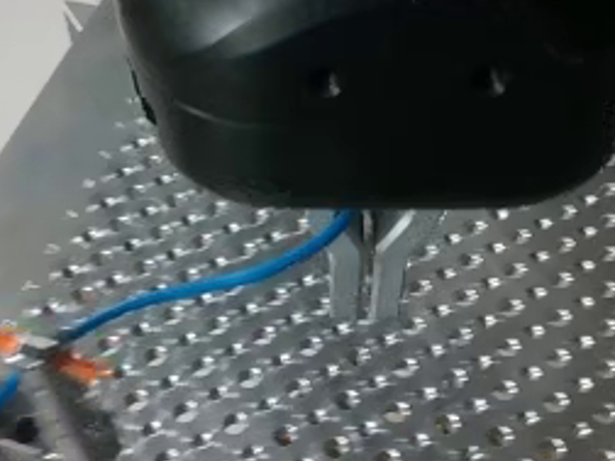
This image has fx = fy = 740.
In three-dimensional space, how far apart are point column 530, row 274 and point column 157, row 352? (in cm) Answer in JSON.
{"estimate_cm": 16.6}

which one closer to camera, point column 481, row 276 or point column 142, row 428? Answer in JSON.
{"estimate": "point column 142, row 428"}

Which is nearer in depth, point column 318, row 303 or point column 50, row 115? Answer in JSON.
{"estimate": "point column 318, row 303"}

